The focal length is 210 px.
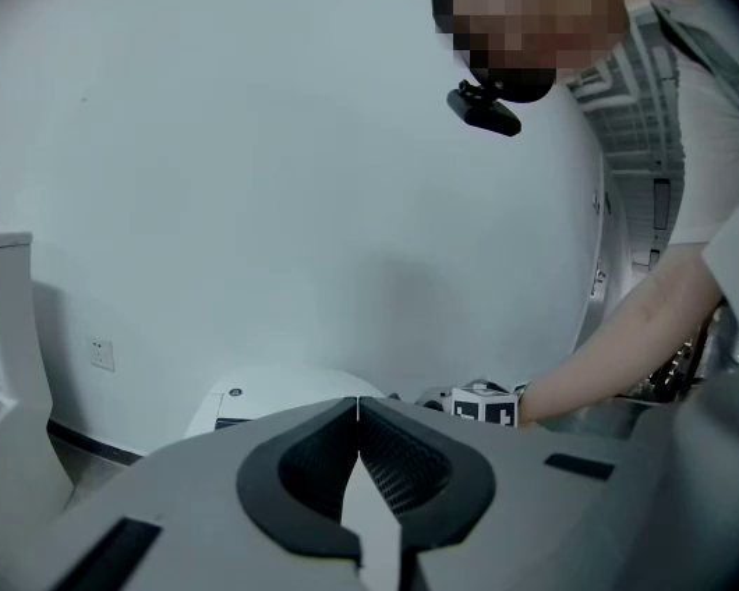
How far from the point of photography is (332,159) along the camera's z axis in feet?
1.249

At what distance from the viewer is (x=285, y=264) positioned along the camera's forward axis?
0.396m

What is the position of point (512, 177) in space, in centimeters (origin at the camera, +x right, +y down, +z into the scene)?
(46.5, -38.2, 56.3)

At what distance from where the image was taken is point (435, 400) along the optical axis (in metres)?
0.319

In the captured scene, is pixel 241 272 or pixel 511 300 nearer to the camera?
pixel 241 272

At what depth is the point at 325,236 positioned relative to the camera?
1.355ft

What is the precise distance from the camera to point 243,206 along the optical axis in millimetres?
344

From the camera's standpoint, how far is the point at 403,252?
48.3 centimetres

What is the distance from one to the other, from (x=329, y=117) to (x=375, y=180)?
0.166 m

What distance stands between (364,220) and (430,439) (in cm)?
42.6

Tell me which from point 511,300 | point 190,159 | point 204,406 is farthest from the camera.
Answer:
point 511,300

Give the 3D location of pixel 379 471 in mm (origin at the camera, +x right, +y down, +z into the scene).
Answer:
(6, 88, 86)

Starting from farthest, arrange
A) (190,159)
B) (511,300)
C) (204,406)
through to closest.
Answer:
(511,300) > (190,159) > (204,406)

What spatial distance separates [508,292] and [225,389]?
83.1cm

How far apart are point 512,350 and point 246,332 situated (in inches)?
36.86

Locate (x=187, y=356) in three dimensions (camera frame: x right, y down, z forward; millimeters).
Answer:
(-391, 131, 355)

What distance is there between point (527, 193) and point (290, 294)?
827mm

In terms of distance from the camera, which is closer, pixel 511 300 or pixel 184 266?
pixel 184 266

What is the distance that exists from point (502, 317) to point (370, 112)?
73.5 centimetres

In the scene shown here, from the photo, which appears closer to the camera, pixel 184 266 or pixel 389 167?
pixel 184 266

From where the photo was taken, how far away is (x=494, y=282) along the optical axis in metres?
0.623

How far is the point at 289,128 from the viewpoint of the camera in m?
0.336

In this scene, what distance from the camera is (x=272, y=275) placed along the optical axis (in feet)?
1.287
